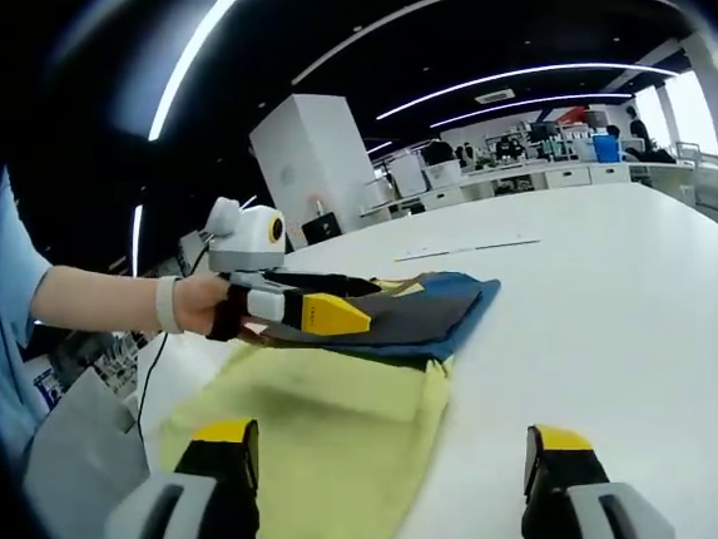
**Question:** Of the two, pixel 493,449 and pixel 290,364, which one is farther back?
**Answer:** pixel 290,364

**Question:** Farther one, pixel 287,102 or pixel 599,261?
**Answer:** pixel 287,102

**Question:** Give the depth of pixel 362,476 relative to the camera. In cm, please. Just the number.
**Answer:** 12.3

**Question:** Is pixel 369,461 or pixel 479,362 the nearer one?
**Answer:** pixel 369,461

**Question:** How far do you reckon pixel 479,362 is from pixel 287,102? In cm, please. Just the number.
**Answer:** 333.7

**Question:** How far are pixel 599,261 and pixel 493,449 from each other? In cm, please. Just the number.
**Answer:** 27.7

